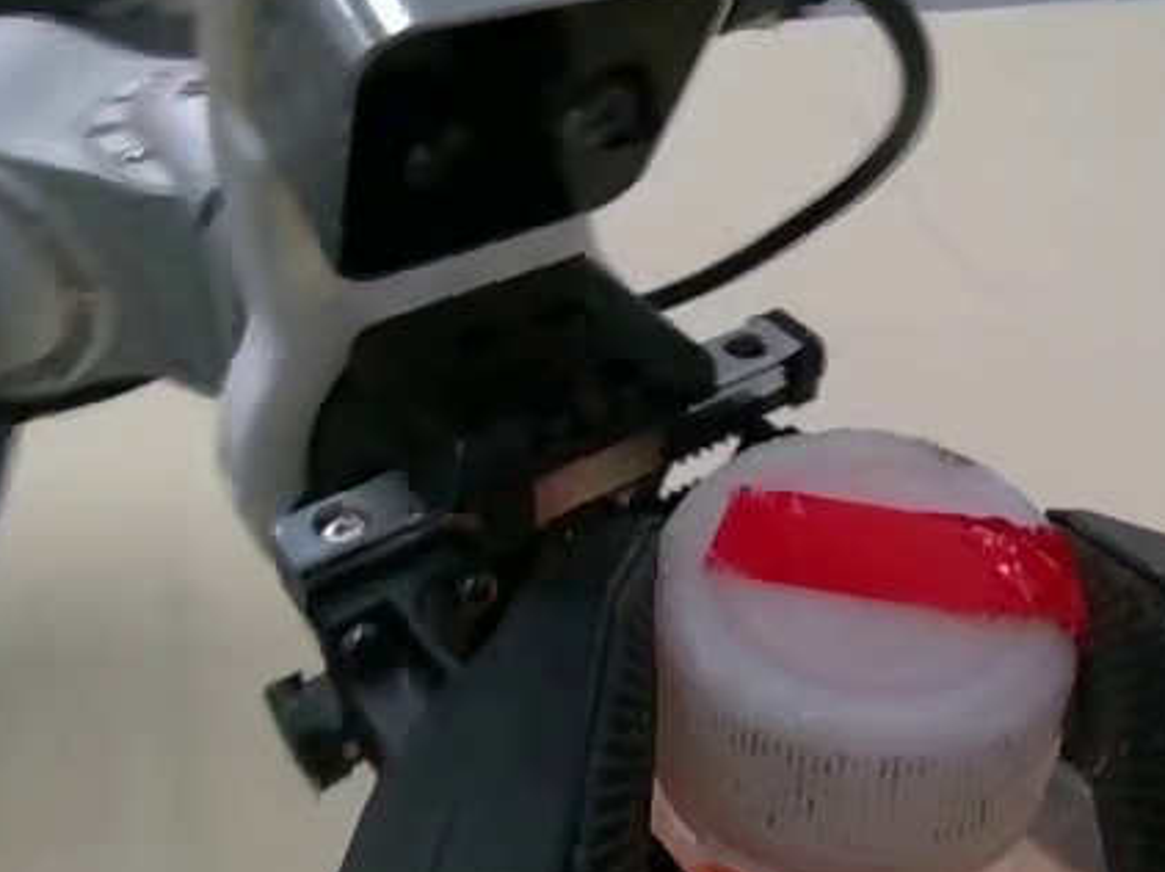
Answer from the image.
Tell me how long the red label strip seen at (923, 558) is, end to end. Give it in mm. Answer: It's 30mm long.
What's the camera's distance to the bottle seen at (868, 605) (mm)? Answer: The depth is 86mm.
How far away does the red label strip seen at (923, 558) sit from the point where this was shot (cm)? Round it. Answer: The red label strip seen at (923, 558) sits about 9cm away.
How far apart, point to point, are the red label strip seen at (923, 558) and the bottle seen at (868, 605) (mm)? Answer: ~6mm
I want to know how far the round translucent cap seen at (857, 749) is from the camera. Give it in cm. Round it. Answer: That's 8cm.
